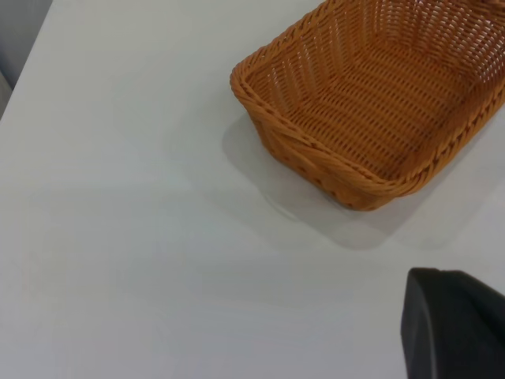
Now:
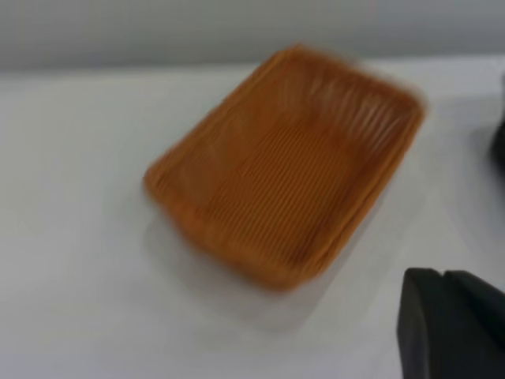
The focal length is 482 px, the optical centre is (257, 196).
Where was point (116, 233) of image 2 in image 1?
[196, 133]
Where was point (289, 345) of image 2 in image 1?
[367, 263]
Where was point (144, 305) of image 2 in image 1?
[221, 207]
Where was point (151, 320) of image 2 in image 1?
[227, 221]
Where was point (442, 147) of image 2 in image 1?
out of view
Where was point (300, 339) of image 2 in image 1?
[379, 259]
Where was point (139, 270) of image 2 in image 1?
[217, 172]
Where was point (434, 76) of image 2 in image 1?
out of view
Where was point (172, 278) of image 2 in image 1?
[250, 183]
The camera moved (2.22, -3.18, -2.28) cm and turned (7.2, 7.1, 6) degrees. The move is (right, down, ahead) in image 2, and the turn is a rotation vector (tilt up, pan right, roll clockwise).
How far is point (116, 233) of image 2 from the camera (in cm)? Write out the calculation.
In image 1: (196, 133)
Lens distortion: small
With the camera's turn undone = (196, 133) rotated by (-7.2, -7.1, -6) degrees = (132, 203)
Parallax in y = 203 − 233 = -30 px
Pixels from centre = 203 − 196 = 7 px
Depth = (focal length × move down − pixels from centre × move ahead) / parallax = (482 × (-3.18) − 7 × (-2.28)) / (-30) = (-1532.76 − (-15.96)) / (-30) = -1516.8 / (-30) = 50.6 cm
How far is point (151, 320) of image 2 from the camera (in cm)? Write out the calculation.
In image 1: (227, 221)
Lens distortion: small
With the camera's turn undone = (227, 221) rotated by (-7.2, -7.1, -6) degrees = (171, 290)
Parallax in y = 290 − 320 = -30 px
Pixels from centre = 290 − 196 = 94 px
Depth = (focal length × move down − pixels from centre × move ahead) / parallax = (482 × (-3.18) − 94 × (-2.28)) / (-30) = (-1532.76 − (-214.32)) / (-30) = -1318.44 / (-30) = 43.9 cm
